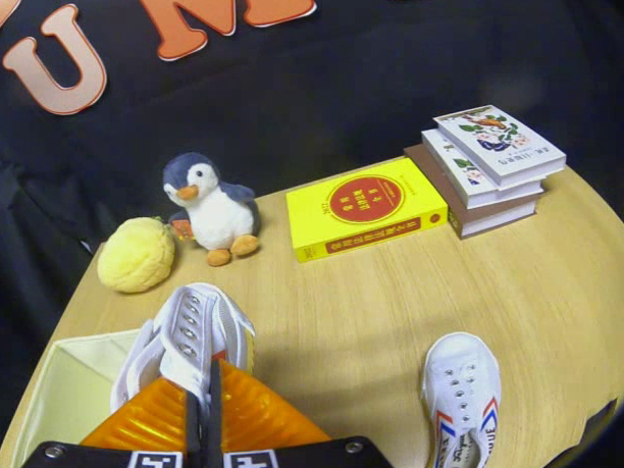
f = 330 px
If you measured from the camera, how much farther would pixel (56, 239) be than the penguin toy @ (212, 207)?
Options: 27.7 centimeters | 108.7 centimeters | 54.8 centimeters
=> 27.7 centimeters
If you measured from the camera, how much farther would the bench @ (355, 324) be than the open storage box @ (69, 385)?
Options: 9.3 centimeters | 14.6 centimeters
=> 14.6 centimeters
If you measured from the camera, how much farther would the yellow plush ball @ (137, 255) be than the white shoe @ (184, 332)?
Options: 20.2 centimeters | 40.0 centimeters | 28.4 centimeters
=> 40.0 centimeters
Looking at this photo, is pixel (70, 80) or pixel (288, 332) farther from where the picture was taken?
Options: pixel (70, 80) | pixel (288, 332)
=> pixel (70, 80)
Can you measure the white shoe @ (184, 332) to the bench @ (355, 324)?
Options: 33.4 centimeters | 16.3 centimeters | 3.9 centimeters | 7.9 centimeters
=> 33.4 centimeters
